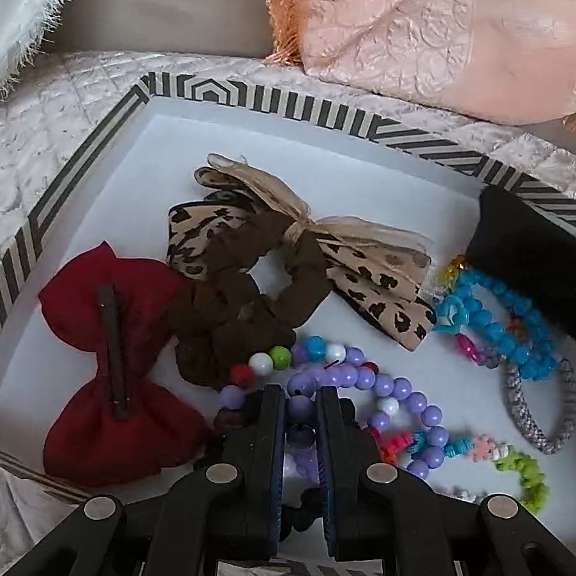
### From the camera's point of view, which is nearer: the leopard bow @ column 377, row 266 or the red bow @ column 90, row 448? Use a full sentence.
When the leopard bow @ column 377, row 266 and the red bow @ column 90, row 448 are compared by distance to the camera, the closer is the red bow.

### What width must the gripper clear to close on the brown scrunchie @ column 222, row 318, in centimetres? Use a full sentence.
The brown scrunchie @ column 222, row 318 has a width of 4.5 centimetres.

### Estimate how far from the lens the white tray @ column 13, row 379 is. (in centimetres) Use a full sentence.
The distance from the camera to the white tray @ column 13, row 379 is 14.6 centimetres.

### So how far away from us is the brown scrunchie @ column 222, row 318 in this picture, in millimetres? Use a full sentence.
From the viewpoint of this photo, the brown scrunchie @ column 222, row 318 is 151 millimetres away.

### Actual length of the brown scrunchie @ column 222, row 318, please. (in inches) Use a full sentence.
The true length of the brown scrunchie @ column 222, row 318, not its pixel size, is 2.9 inches.

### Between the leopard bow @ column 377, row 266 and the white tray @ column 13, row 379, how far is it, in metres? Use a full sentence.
The Euclidean distance from the white tray @ column 13, row 379 to the leopard bow @ column 377, row 266 measures 0.174 metres.

